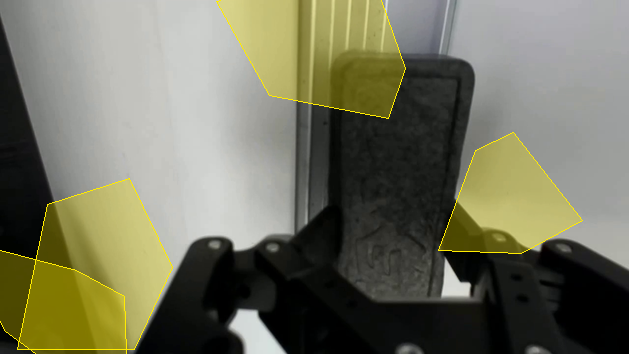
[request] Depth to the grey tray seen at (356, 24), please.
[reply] Roughly 0.156 meters.
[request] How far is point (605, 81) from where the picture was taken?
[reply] Around 0.142 meters.
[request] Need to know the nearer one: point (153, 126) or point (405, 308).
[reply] The closer one is point (405, 308).
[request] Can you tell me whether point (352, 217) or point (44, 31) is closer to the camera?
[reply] The closer one is point (352, 217).
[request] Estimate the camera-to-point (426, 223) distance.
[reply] Point (426, 223) sits about 0.149 meters away.
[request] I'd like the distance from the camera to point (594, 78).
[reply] Estimated at 0.143 meters.
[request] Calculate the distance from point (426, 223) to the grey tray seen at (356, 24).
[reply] They're about 0.090 meters apart.
